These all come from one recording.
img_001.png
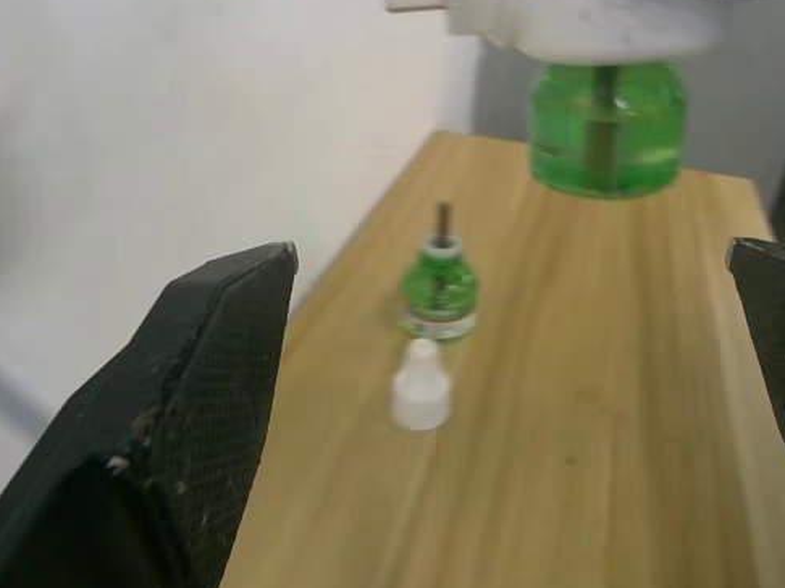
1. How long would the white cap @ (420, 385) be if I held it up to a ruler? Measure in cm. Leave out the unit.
4.3
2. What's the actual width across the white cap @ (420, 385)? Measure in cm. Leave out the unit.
2.8
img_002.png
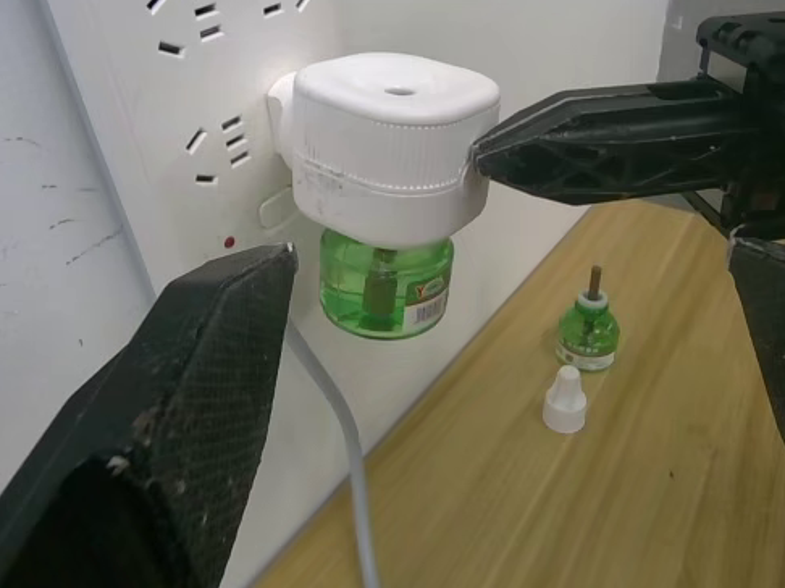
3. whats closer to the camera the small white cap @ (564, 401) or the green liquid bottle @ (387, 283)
green liquid bottle
